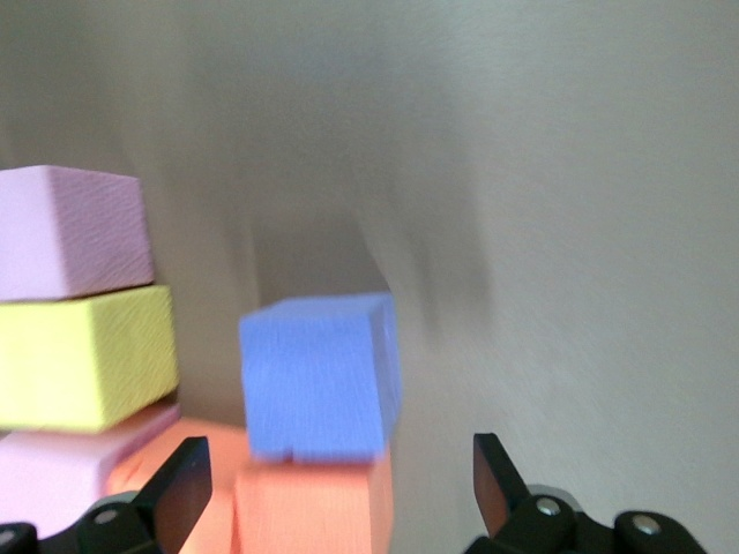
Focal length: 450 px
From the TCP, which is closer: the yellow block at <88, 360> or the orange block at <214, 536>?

orange block

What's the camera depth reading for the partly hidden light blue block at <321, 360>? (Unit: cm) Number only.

17.3

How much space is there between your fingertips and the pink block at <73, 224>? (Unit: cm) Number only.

15.9

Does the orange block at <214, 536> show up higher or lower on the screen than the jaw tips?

lower

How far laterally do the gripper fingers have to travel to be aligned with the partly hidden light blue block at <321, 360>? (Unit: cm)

0.9 to the left

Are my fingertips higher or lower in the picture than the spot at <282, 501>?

higher

